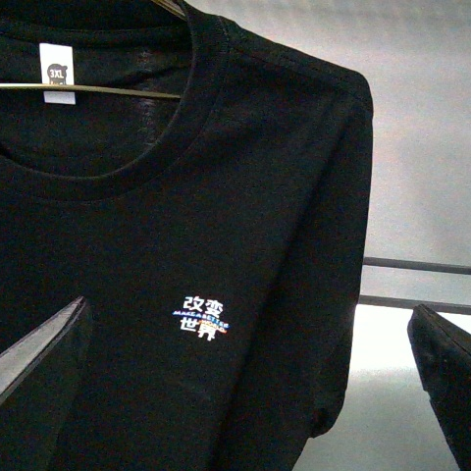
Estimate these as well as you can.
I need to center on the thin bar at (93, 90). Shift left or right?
Left.
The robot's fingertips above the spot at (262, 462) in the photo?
Yes.
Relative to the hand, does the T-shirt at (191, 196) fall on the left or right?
Left.
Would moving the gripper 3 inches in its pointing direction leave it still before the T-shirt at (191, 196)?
Yes.
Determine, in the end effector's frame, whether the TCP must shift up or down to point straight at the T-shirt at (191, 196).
Down.
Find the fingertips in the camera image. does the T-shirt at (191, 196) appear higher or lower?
Higher.
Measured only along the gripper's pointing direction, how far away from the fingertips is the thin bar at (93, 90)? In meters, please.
0.17 meters.
